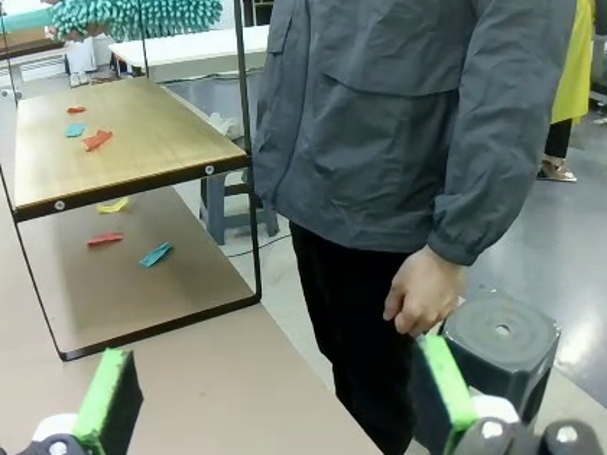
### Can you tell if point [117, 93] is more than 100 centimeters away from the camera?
No.

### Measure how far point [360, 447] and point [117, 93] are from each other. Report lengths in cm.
53.4

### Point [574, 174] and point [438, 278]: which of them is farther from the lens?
point [574, 174]

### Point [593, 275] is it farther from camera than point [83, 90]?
Yes.

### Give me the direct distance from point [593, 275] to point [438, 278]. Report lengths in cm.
175.4

